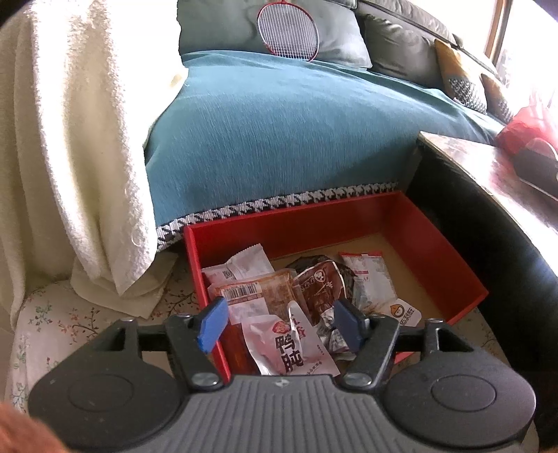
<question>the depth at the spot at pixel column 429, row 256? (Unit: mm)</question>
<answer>286 millimetres.</answer>
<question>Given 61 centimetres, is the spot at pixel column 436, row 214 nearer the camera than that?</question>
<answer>yes</answer>
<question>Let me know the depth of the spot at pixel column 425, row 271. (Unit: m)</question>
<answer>It's 0.293 metres away.</answer>
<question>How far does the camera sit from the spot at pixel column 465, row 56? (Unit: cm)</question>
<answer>Estimated at 79.1 centimetres.</answer>
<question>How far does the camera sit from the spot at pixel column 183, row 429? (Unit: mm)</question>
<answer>The camera is 43 millimetres from the spot at pixel column 183, row 429.</answer>
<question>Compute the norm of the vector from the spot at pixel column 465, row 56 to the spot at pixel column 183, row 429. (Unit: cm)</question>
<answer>It's about 155.6 centimetres.</answer>
